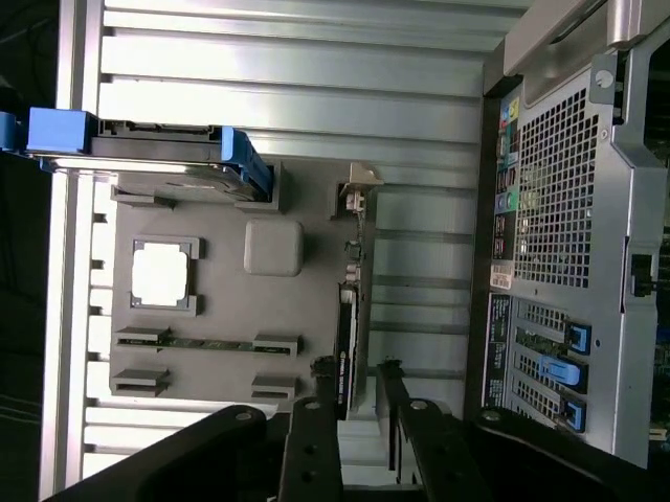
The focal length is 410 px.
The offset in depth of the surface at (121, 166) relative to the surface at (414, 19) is -15.0 cm.
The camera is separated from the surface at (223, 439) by 9.2 cm.
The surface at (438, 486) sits 7.3 cm from the camera.
